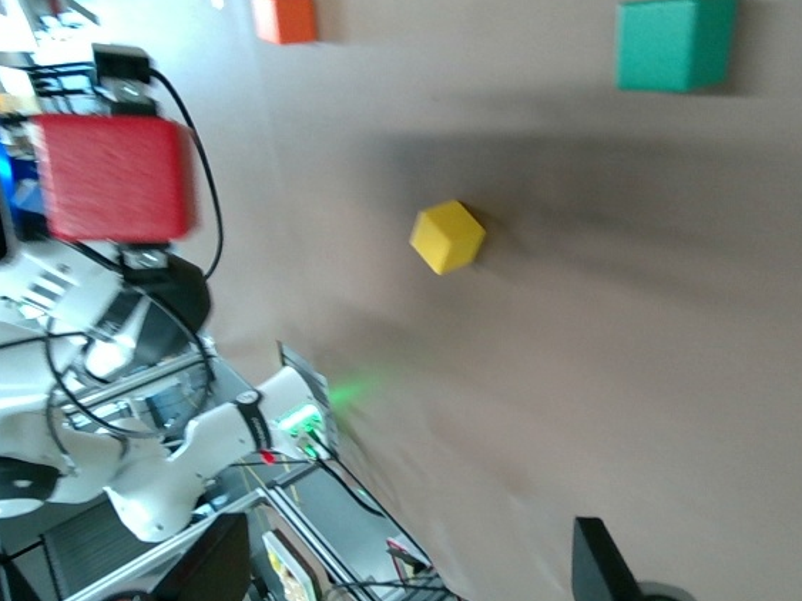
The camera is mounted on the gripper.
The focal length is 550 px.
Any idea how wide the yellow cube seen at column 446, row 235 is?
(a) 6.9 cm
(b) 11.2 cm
a
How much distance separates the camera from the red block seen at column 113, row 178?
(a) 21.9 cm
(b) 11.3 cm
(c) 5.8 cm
a
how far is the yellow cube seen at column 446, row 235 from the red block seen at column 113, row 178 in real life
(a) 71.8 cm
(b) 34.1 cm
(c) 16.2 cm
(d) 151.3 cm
b
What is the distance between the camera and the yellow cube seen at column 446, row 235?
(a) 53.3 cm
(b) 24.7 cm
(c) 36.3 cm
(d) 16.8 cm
a
